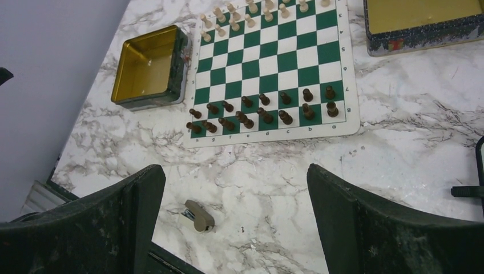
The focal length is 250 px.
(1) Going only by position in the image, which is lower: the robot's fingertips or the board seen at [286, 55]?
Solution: the robot's fingertips
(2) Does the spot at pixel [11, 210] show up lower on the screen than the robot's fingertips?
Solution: yes
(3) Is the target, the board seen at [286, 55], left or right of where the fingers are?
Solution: right
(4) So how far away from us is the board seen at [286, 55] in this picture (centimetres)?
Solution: 46.7
